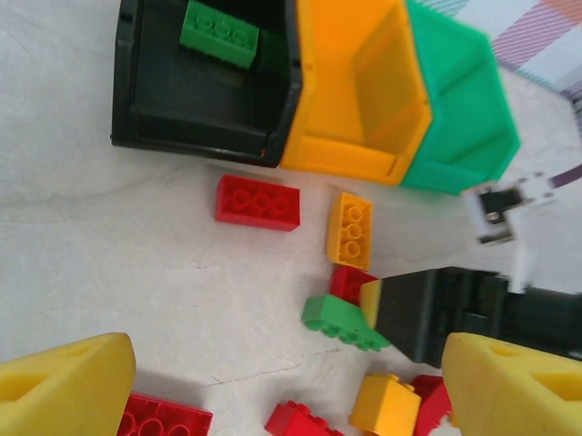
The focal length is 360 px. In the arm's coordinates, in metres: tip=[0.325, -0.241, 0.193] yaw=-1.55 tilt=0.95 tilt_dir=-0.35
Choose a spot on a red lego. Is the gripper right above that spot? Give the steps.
Red lego: pixel (247, 202)
Where the gripper would land: (170, 364)
Error right in the picture ≈ 0.039 m
Error up in the picture ≈ 0.113 m
Picture right, in the arm's axes = (cos(yaw), sin(yaw)) = (cos(-1.55), sin(-1.55)) = (0.021, -1.000)
Picture up, in the arm's axes = (-sin(yaw), cos(yaw)) = (1.000, 0.021)
Move = error right × picture right + error up × picture up = 0.039 × (0.021, -1.000) + 0.113 × (1.000, 0.021) = (0.114, -0.037) m
Target = tip + move = (0.325, -0.241) + (0.114, -0.037) = (0.439, -0.278) m
Length of the move = √(0.114² + (-0.037)²) = 0.120 m
Lined up (within 0.02 m)? 0.120 ≥ 0.02, so no
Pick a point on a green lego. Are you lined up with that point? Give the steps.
Green lego: pixel (328, 313)
Where the gripper would land: (170, 364)
Error right in the picture ≈ 0.102 m
Error up in the picture ≈ 0.034 m
Picture right, in the arm's axes = (cos(yaw), sin(yaw)) = (cos(-1.55), sin(-1.55)) = (0.021, -1.000)
Picture up, in the arm's axes = (-sin(yaw), cos(yaw)) = (1.000, 0.021)
Move = error right × picture right + error up × picture up = 0.102 × (0.021, -1.000) + 0.034 × (1.000, 0.021) = (0.036, -0.101) m
Target = tip + move = (0.325, -0.241) + (0.036, -0.101) = (0.361, -0.342) m
Length of the move = √(0.036² + (-0.101)²) = 0.107 m
Lined up (within 0.02 m)? 0.107 ≥ 0.02, so no
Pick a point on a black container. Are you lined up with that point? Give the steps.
Black container: pixel (183, 100)
Where the gripper would land: (170, 364)
Error right in the picture ≈ -0.016 m, after correcting for the viewing angle (in raw pixels, the point is right of the landing spot)
Error up in the picture ≈ 0.202 m
Picture right, in the arm's axes = (cos(yaw), sin(yaw)) = (cos(-1.55), sin(-1.55)) = (0.021, -1.000)
Picture up, in the arm's axes = (-sin(yaw), cos(yaw)) = (1.000, 0.021)
Move = error right × picture right + error up × picture up = -0.016 × (0.021, -1.000) + 0.202 × (1.000, 0.021) = (0.202, 0.020) m
Target = tip + move = (0.325, -0.241) + (0.202, 0.020) = (0.527, -0.221) m
Length of the move = √(0.202² + 0.020²) = 0.203 m
Lined up (within 0.02 m)? 0.203 ≥ 0.02, so no
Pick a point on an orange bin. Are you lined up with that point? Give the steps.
Orange bin: pixel (362, 118)
Where the gripper would land: (170, 364)
Error right in the picture ≈ 0.163 m
Error up in the picture ≈ 0.240 m
Picture right, in the arm's axes = (cos(yaw), sin(yaw)) = (cos(-1.55), sin(-1.55)) = (0.021, -1.000)
Picture up, in the arm's axes = (-sin(yaw), cos(yaw)) = (1.000, 0.021)
Move = error right × picture right + error up × picture up = 0.163 × (0.021, -1.000) + 0.240 × (1.000, 0.021) = (0.243, -0.158) m
Target = tip + move = (0.325, -0.241) + (0.243, -0.158) = (0.568, -0.399) m
Length of the move = √(0.243² + (-0.158)²) = 0.290 m
Lined up (within 0.02 m)? 0.290 ≥ 0.02, so no
